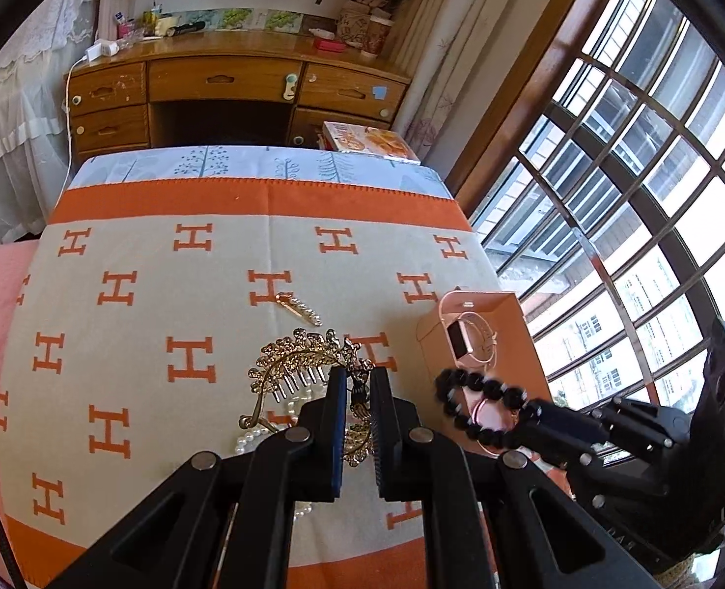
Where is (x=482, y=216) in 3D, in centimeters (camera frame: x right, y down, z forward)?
(41.3, -27.0, 96.3)

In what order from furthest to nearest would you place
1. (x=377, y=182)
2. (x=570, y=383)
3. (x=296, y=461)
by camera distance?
(x=570, y=383)
(x=377, y=182)
(x=296, y=461)

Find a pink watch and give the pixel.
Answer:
[472,343]

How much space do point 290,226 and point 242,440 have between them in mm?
249

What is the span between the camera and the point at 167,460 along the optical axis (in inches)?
7.11

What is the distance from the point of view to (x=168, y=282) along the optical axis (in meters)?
0.27

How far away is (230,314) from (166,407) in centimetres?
10.9

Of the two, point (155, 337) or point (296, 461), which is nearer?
point (296, 461)

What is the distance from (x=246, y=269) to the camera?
304 millimetres

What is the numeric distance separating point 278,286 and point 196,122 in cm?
91.2

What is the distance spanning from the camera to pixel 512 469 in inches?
2.40

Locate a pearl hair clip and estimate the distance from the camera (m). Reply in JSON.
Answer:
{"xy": [300, 307], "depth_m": 0.297}

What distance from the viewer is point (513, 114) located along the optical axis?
0.65 m

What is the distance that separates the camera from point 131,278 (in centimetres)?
25.2

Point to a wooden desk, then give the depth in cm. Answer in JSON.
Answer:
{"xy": [237, 100], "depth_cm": 75.3}

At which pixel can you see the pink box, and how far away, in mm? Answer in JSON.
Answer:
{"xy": [516, 306], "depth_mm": 339}

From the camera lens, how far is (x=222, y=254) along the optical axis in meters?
0.30

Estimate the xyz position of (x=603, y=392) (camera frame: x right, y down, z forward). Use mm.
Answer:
(552, 217, 497)

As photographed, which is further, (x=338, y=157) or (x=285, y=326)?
(x=338, y=157)

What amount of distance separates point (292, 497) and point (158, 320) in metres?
0.25

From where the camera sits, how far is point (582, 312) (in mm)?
574

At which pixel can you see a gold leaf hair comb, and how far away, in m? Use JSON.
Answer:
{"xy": [300, 360], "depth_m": 0.130}
